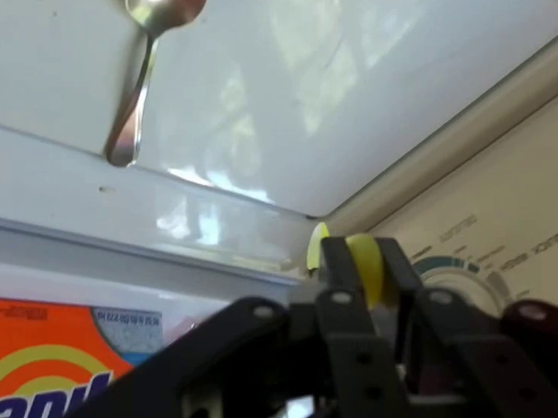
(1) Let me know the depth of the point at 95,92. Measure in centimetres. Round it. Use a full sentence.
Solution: From where the picture was taken, the point at 95,92 is about 30 centimetres away.
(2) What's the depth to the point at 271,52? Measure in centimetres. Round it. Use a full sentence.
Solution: Looking through the camera, the point at 271,52 is about 30 centimetres away.
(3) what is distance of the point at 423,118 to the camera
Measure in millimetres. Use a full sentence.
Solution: In camera coordinates, the point at 423,118 has a depth of 380 millimetres.
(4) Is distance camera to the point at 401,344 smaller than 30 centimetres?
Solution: yes
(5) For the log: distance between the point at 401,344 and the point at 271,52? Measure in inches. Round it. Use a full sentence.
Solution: The distance separating the point at 401,344 and the point at 271,52 is roughly 8 inches.
